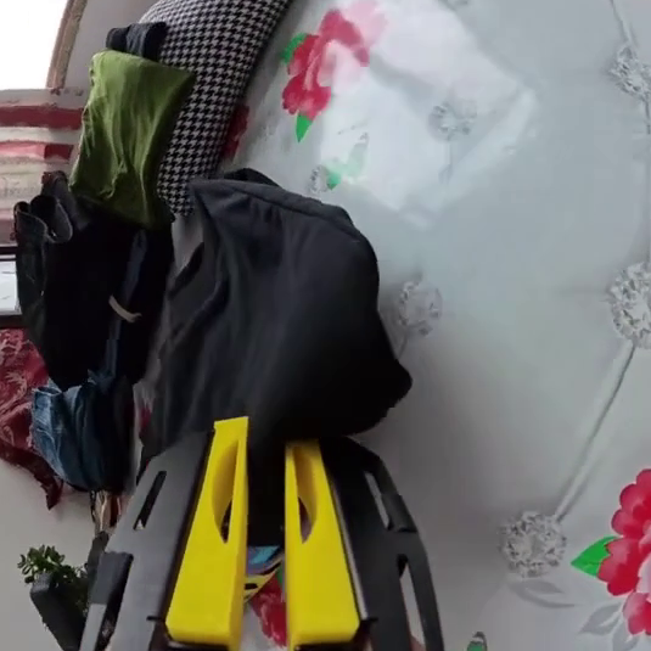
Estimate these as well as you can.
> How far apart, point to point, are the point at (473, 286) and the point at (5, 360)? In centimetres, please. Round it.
Just about 218 cm.
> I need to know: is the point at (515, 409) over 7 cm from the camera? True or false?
true
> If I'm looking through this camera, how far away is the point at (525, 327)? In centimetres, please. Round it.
Roughly 17 cm.
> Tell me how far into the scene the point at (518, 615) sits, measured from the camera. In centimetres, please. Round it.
About 13 cm.
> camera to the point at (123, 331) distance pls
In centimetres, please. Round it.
The depth is 67 cm.
